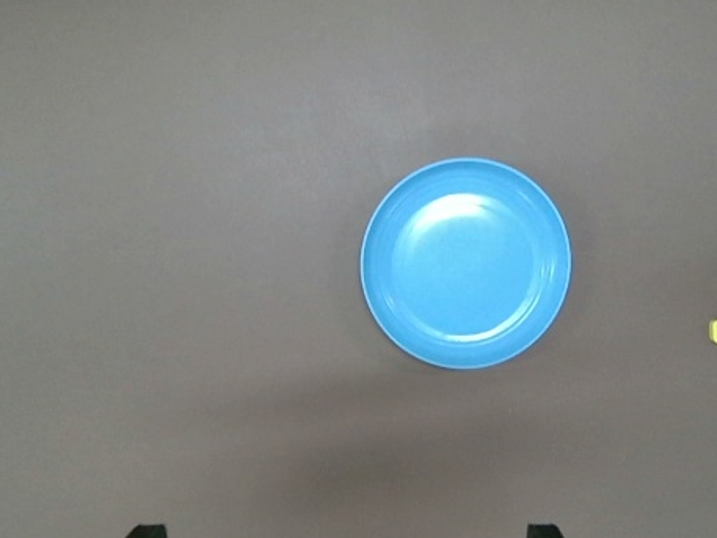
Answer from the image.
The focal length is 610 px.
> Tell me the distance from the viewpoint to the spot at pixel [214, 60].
59.0cm.
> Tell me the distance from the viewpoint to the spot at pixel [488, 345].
58.1cm.
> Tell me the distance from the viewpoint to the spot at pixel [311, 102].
58.9cm.
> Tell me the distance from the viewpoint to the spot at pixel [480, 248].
58.3cm.
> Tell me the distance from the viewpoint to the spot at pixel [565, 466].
59.9cm.
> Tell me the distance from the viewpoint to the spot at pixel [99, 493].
62.0cm.
